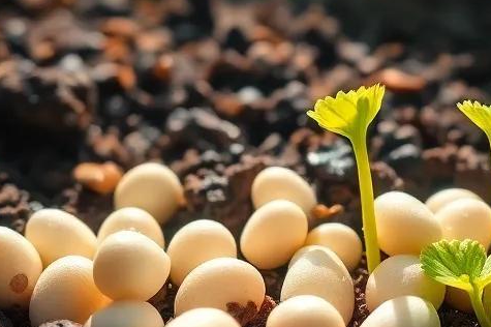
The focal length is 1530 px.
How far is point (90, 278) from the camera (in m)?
0.167
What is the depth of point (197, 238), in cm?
17.1
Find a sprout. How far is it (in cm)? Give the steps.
Position in the image: (356, 129)
Edge pixels: (347, 93), (376, 265)
Apparent span = √((376 − 347)² + (265 − 93)²) = 174 px
True span ≈ 1.9 cm
Depth = focal length × true span / apparent span = 1530 × 1.9 / 174 = 16.7 cm
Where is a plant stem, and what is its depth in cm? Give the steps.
Position in the image: (367, 204)
Edge pixels: (362, 135), (373, 269)
Apparent span = √((373 − 362)² + (269 − 135)²) = 134 px
True span ≈ 1.5 cm
Depth = focal length × true span / apparent span = 1530 × 1.5 / 134 = 17.1 cm
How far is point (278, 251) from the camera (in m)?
0.173
